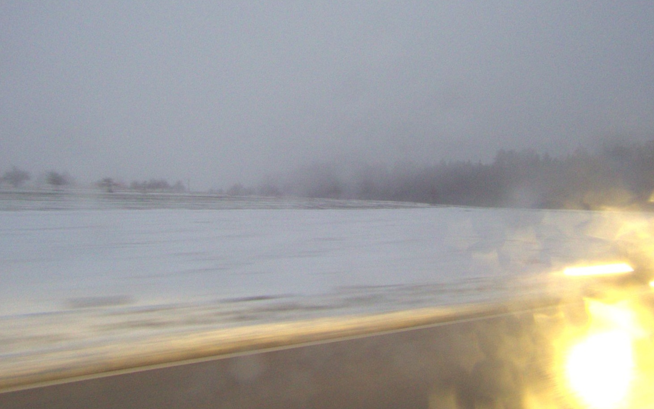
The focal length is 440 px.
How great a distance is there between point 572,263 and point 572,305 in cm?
816

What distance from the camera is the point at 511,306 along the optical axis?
24.9 feet

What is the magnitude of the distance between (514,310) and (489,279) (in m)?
4.63

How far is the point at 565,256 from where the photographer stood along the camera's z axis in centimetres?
1583

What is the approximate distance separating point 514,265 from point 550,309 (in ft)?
21.6

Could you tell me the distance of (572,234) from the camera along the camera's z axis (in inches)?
877

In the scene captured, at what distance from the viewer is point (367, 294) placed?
9387mm

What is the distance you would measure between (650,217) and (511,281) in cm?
417

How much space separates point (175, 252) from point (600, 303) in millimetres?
9374

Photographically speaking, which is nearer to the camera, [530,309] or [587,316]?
[587,316]

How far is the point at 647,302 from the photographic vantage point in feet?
26.3

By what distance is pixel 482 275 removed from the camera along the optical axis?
11788 millimetres

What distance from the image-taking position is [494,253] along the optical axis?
14867mm

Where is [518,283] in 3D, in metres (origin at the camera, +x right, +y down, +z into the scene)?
(4.91, 1.98, 11.63)

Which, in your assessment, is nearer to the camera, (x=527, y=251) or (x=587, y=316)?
(x=587, y=316)

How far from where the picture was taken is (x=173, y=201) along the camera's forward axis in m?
40.1

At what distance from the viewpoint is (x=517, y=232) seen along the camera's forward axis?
2263 cm

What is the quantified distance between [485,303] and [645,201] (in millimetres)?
3460

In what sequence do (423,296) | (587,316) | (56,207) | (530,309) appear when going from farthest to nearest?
(56,207)
(423,296)
(530,309)
(587,316)

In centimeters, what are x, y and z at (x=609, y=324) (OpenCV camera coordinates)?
(509, 208, 823)

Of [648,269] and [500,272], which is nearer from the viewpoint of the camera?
[648,269]

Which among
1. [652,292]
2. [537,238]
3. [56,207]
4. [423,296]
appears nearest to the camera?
[652,292]

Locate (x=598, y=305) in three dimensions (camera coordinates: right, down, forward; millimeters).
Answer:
(4500, 1610, 7565)
